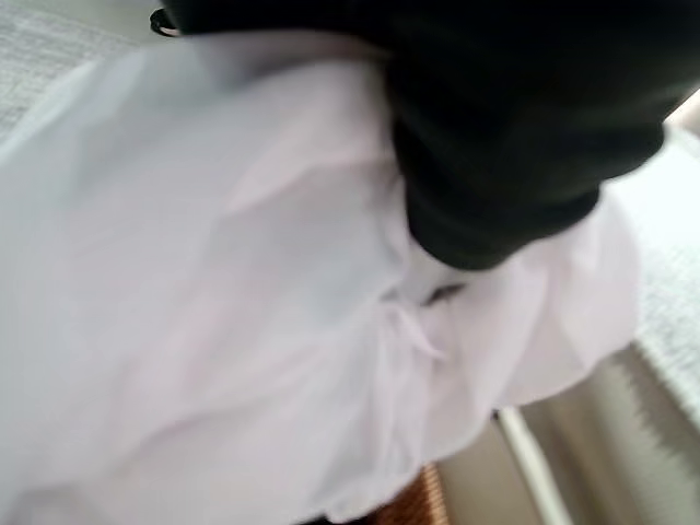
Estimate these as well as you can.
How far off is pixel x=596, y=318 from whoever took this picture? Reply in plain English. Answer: 11.4 cm.
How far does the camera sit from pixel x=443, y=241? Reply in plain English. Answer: 8.1 cm.
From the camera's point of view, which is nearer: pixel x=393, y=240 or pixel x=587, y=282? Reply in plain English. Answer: That would be pixel x=393, y=240.
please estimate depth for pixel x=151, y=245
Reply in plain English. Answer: Depth: 7.4 cm.
